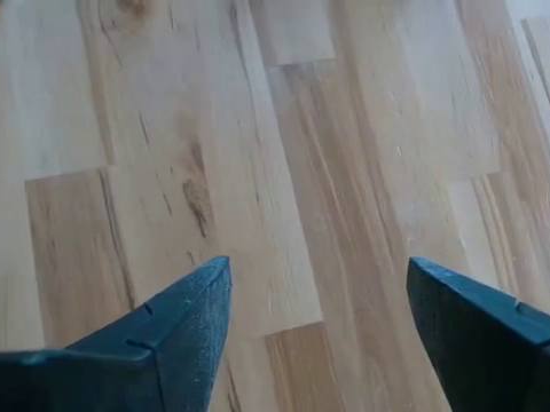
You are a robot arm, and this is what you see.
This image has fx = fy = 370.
Relative to the camera, pixel <76, 331> sits at a depth of 18 cm.
The range from the camera to pixel <342, 386> is 19 cm.
Of pixel <50, 48> and pixel <109, 331>, the camera is farther from pixel <50, 48>.
As the crow flies, pixel <510, 193> to pixel <342, 386> is 15 cm.
The estimated depth of pixel <510, 193> from the camera is 21 cm.
From pixel <114, 73> to pixel <210, 168> it is 7 cm.
